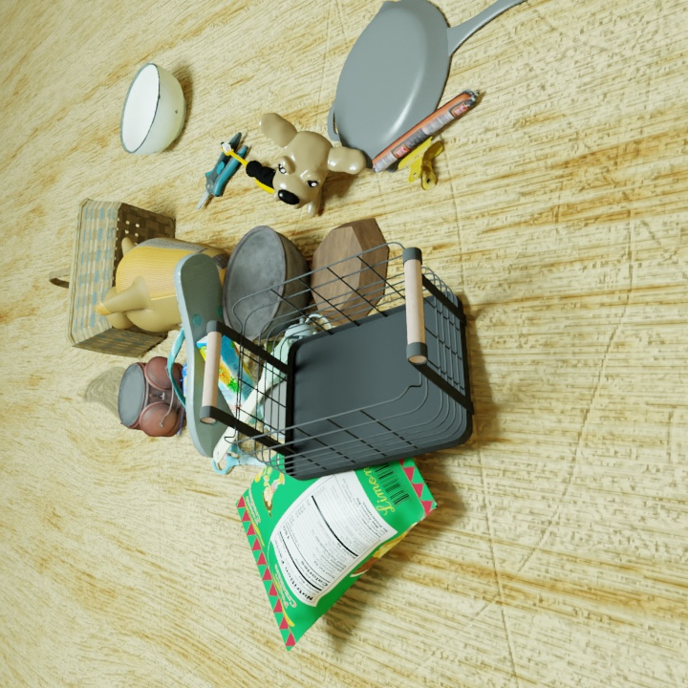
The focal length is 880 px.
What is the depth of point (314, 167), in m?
0.998
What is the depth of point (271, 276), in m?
1.063
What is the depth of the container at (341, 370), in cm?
83.9
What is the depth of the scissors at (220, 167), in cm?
131.5
